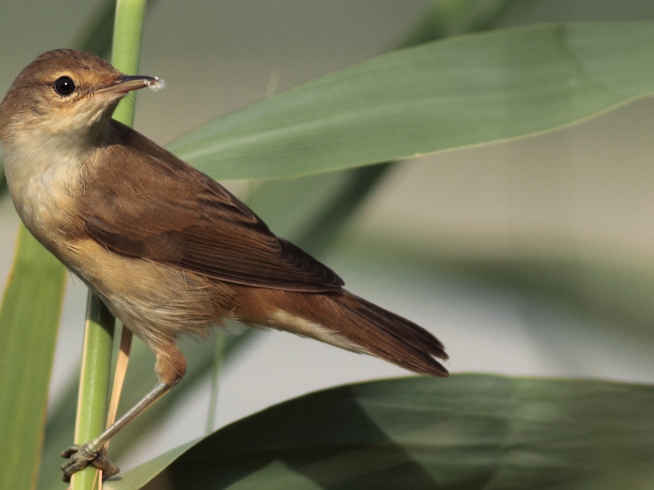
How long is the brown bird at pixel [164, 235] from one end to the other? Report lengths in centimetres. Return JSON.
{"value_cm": 12.0}

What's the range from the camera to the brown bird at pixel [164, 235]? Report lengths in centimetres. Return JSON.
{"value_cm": 23.7}

